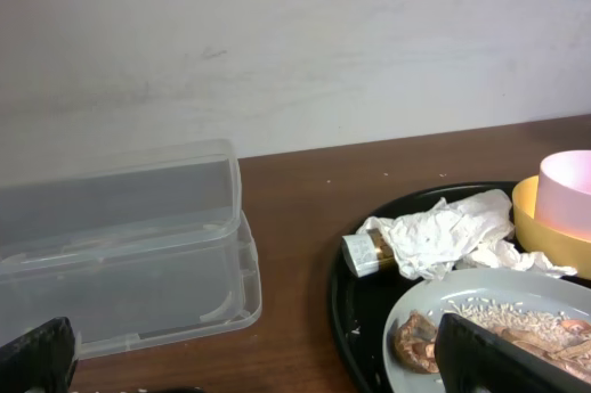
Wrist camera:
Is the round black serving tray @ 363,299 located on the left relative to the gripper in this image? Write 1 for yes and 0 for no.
0

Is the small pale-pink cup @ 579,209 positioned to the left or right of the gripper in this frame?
right

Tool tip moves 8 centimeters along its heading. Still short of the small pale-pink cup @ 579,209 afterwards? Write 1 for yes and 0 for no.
1

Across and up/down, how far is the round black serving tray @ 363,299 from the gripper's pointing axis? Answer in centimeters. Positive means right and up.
(9.1, -14.3)

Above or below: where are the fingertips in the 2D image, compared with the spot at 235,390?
above

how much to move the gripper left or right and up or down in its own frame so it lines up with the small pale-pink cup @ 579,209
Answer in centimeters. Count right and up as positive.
(24.5, -5.4)

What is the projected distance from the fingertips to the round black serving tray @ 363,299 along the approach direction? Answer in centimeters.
18.3

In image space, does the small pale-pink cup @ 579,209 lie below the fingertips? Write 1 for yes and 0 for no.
0

